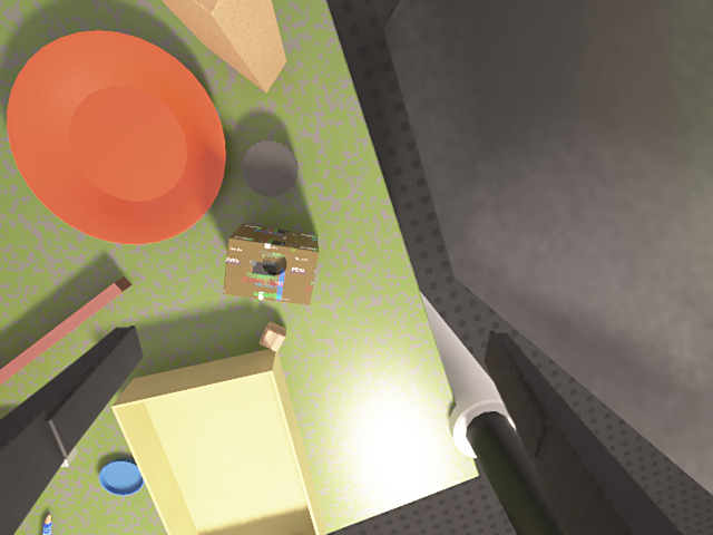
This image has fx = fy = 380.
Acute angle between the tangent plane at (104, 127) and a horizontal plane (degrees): 0
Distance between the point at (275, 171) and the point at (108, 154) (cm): 16.0
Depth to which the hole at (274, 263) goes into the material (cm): 0.7
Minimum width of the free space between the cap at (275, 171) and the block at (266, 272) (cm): 3.4
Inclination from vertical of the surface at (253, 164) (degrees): 90
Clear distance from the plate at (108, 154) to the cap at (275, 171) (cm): 1.5
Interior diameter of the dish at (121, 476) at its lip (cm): 4.8
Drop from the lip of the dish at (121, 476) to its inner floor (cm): 0.6
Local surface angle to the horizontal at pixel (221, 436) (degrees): 0
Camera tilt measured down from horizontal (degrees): 72
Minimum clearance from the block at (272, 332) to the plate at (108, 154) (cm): 13.2
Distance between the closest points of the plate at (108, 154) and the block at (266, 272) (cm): 3.3
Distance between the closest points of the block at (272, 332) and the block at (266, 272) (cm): 5.4
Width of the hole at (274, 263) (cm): 2.2
